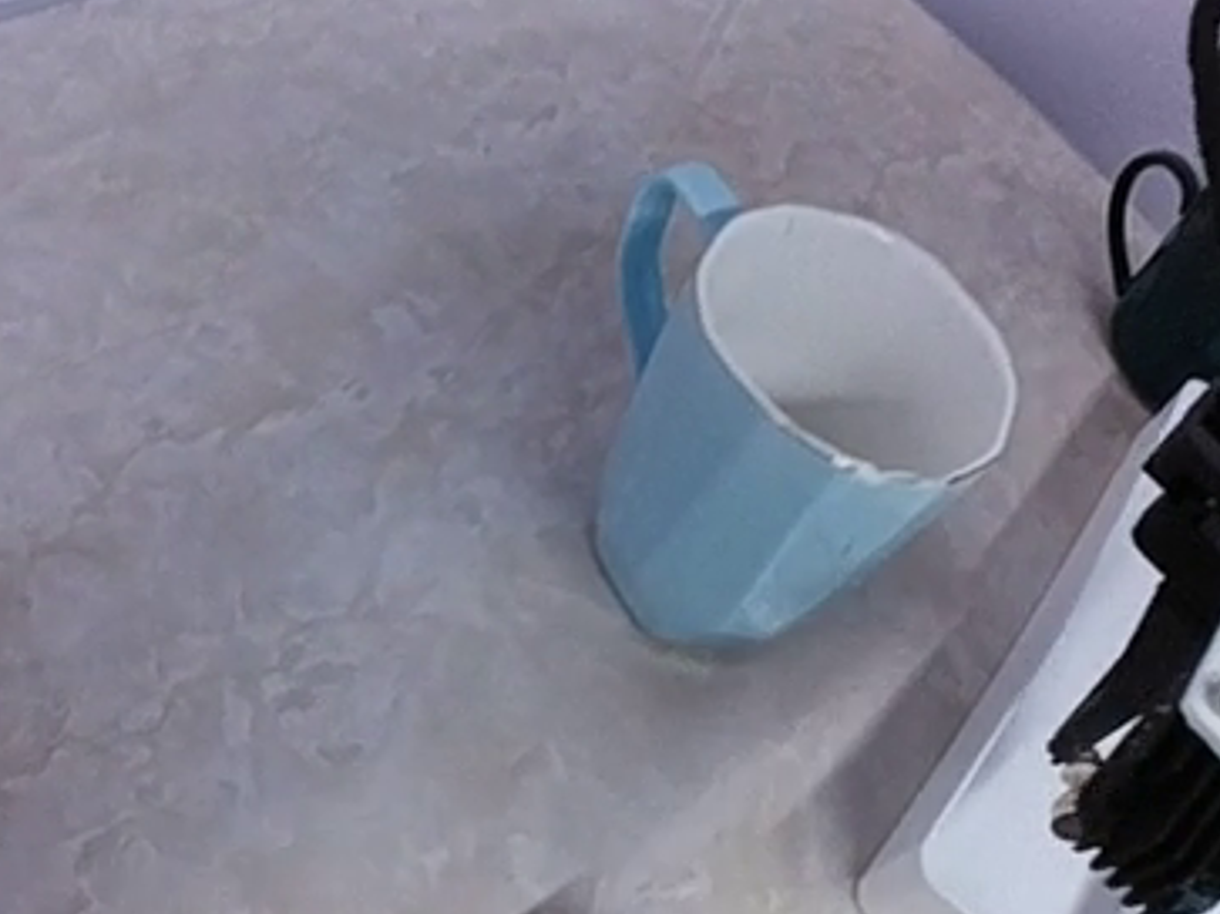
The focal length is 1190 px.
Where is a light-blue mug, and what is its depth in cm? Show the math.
Pixel: (831, 388)
Edges: (791, 621), (828, 213)
Size in the image = √((828 - 791)² + (621 - 213)²) = 410 px
Actual size ≈ 10.5 cm
Depth = focal length · actual size / size in the image = 1190 · 10.5 / 410 = 30.5 cm
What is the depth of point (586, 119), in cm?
46.2
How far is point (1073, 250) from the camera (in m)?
0.52
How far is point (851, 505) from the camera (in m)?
0.26
